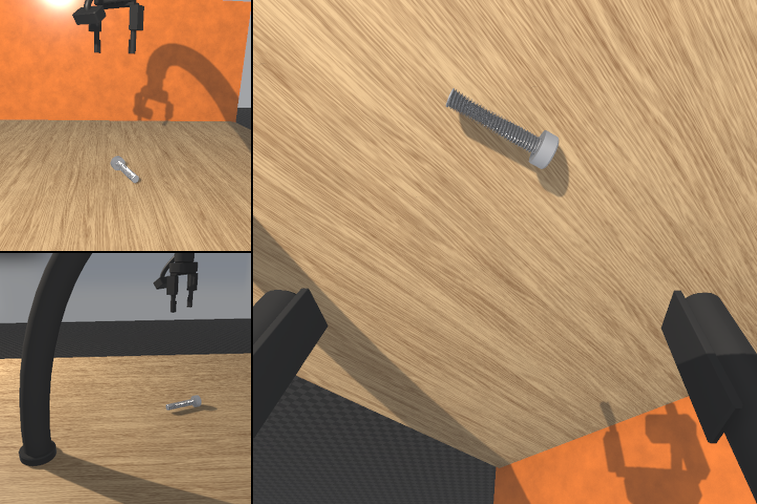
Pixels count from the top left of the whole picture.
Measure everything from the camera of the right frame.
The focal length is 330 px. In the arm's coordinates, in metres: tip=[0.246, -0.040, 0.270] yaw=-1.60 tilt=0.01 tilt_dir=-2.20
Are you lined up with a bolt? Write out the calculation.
Bolt: pixel (503, 127)
Where the gripper would land: (519, 86)
Offset right in the picture: about -0.016 m
Offset up in the picture: about -0.033 m
Picture right, in the arm's axes = (cos(yaw), sin(yaw)) = (cos(-1.60), sin(-1.60)) = (-0.029, -1.000)
Picture up, in the arm's axes = (-sin(yaw), cos(yaw)) = (1.000, -0.029)
Move = offset right * picture right + offset up * picture up = -0.016 * (-0.029, -1.000) + (-0.033) * (1.000, -0.029) = (-0.033, 0.017) m
New position = tip + move = (0.246, -0.040) + (-0.033, 0.017) = (0.213, -0.023) m
Distance to move = sqrt((-0.033)^2 + 0.017^2) = 0.037 m
Lined up (within 0.02 m)? 0.037 >= 0.02, so no
